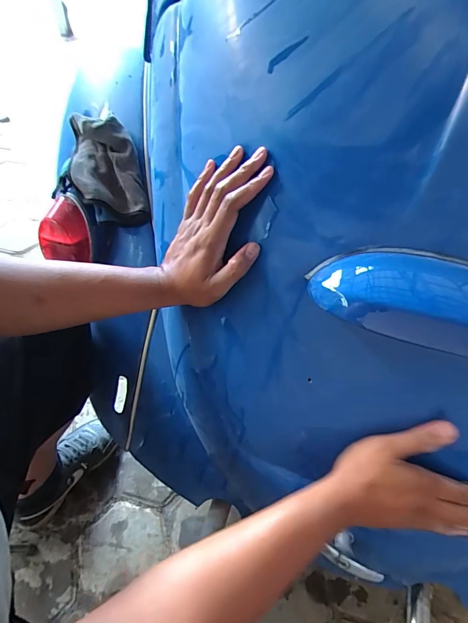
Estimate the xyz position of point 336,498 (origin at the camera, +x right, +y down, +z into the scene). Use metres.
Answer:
(0.113, 0.207, 0.410)

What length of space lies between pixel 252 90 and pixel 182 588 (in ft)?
1.806

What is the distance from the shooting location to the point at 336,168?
1.329 feet

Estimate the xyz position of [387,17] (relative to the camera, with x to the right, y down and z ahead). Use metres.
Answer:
(0.153, -0.292, 0.367)

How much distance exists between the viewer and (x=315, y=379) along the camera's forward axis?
1.506 feet

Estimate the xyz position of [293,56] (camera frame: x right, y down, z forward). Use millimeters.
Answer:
(68, -290, 419)

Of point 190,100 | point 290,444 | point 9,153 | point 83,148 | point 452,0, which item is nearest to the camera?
point 452,0

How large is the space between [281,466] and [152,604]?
0.221 meters

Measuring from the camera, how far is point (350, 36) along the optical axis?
1.248 feet

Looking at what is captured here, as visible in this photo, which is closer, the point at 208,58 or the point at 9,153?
the point at 208,58

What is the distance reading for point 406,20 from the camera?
36.2 cm

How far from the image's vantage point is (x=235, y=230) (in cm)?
45.3

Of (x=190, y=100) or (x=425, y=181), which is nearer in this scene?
(x=425, y=181)

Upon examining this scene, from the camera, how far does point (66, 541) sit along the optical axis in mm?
821

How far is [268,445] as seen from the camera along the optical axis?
50.1 cm

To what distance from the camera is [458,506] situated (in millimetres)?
431

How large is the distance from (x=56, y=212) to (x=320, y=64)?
0.453 meters

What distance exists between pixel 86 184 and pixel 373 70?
0.431m

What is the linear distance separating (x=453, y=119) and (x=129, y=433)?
0.658 m

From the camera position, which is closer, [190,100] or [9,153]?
[190,100]

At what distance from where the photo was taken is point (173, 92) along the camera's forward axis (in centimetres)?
56.2

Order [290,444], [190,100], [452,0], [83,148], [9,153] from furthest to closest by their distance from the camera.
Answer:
1. [9,153]
2. [83,148]
3. [190,100]
4. [290,444]
5. [452,0]

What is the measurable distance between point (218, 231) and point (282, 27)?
0.238m
